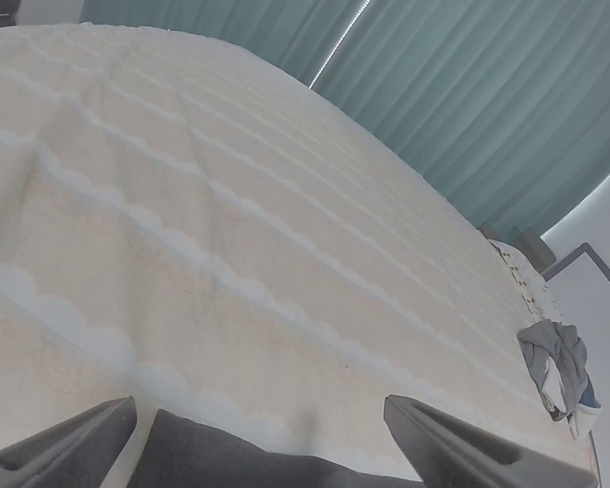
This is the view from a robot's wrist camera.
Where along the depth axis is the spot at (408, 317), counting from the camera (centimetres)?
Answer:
about 26.5 centimetres
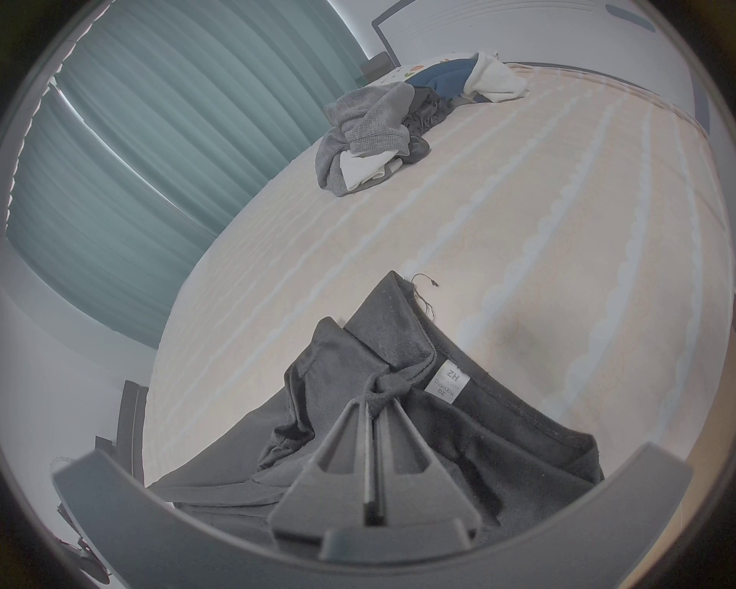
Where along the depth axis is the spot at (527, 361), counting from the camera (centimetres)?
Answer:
about 10.2 centimetres
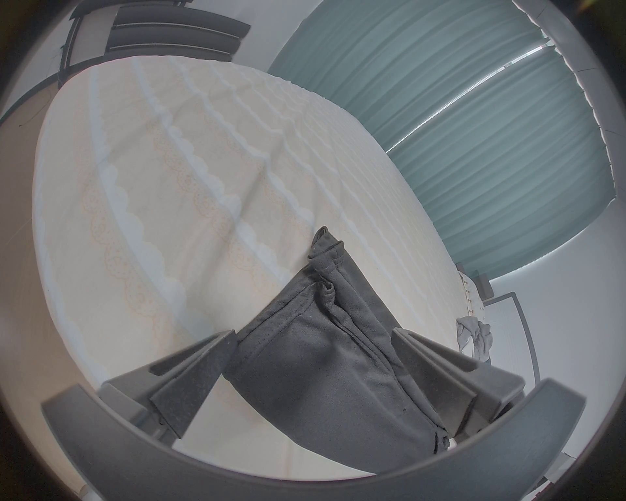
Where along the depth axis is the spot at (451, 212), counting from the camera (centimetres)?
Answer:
about 124.4 centimetres
